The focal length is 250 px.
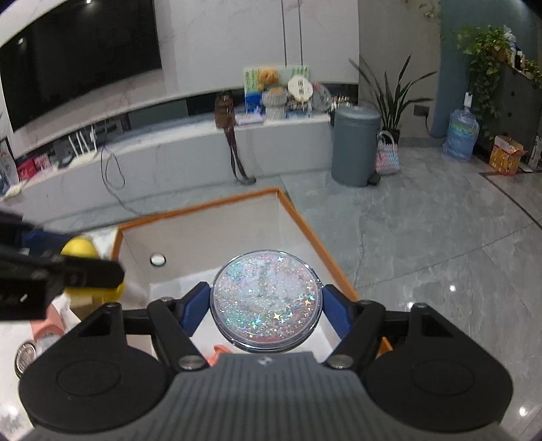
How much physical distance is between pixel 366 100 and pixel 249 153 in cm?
87.0

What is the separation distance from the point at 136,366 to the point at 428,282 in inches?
38.12

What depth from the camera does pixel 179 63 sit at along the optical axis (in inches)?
45.31

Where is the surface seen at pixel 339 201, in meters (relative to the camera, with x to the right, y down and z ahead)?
(0.351, -0.130, 1.195)

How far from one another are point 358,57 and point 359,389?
174.9cm

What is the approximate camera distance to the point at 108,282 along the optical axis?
0.116 metres

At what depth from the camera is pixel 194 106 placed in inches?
54.76

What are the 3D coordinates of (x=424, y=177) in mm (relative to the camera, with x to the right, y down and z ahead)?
(993, -320, 1358)

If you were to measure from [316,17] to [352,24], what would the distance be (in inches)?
9.32

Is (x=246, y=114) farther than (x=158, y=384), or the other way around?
(x=246, y=114)

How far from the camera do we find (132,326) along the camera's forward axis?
0.260ft

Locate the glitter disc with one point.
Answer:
[266, 301]

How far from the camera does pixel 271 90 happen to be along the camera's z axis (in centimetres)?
122.5

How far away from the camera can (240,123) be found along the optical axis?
1.275 meters

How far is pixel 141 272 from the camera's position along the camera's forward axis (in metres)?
0.321

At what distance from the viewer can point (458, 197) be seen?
1.176 meters

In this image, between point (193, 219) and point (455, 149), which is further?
point (455, 149)

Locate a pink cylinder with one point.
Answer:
[46,327]

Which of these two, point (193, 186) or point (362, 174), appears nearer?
point (362, 174)
